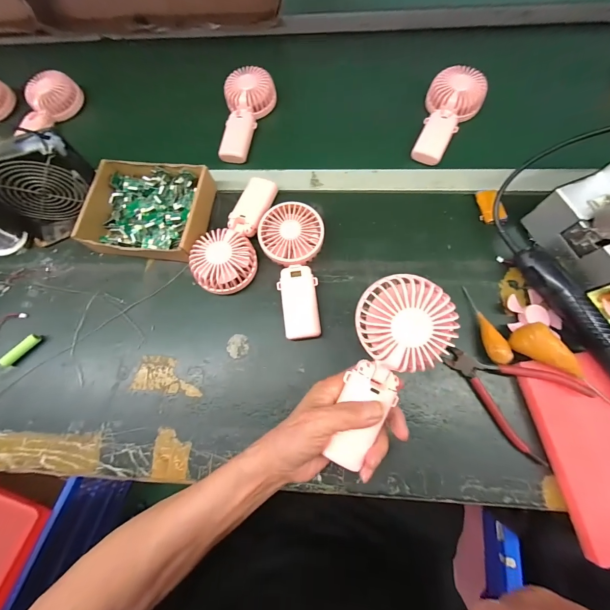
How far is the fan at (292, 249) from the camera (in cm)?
41.3
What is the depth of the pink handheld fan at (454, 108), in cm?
50.0
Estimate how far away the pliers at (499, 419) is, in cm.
35.9
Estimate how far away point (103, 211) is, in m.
0.426
